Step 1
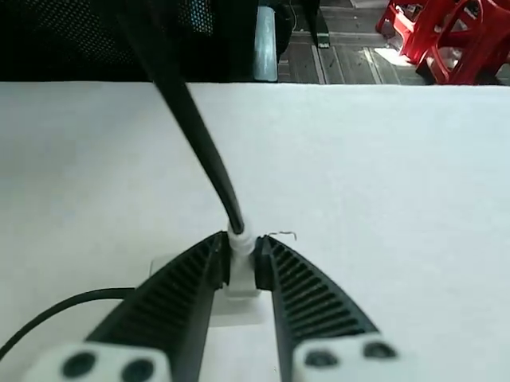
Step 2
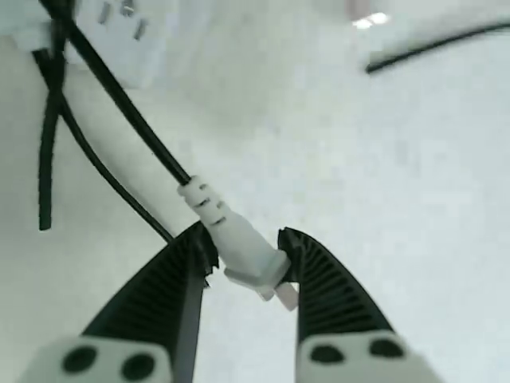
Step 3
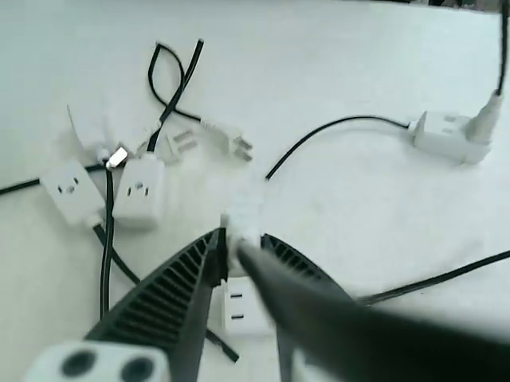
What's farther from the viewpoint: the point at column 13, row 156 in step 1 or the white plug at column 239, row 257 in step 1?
the point at column 13, row 156 in step 1

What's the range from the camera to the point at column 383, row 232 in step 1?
9.4 inches

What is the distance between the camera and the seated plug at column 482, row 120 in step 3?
9.8 inches

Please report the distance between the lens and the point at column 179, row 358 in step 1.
3.1 inches

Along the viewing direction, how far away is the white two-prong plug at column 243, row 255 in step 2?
4.6 inches

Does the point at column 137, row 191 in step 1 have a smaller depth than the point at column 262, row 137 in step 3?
yes

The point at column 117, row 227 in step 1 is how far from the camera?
9.2 inches

